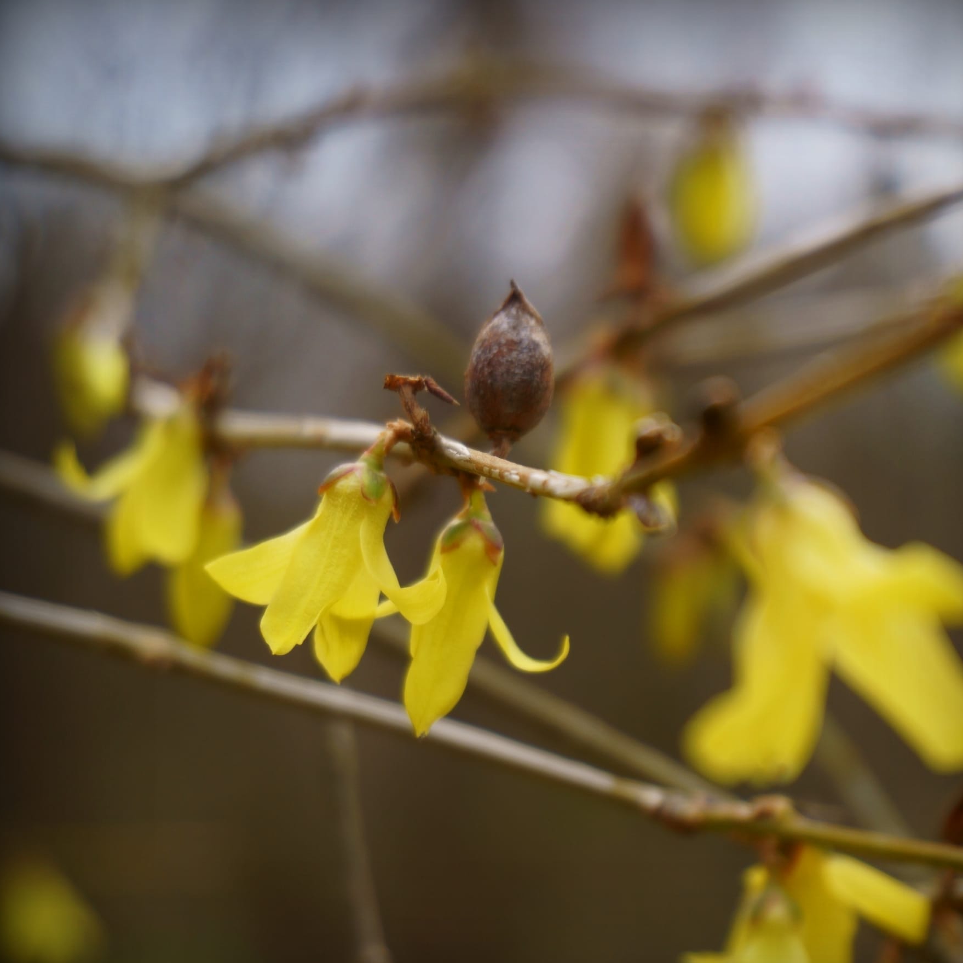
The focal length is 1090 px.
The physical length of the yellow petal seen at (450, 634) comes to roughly two centimetres.
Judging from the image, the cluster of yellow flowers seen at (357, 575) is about three centimetres long.
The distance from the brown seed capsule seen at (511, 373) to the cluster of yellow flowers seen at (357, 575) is two centimetres.
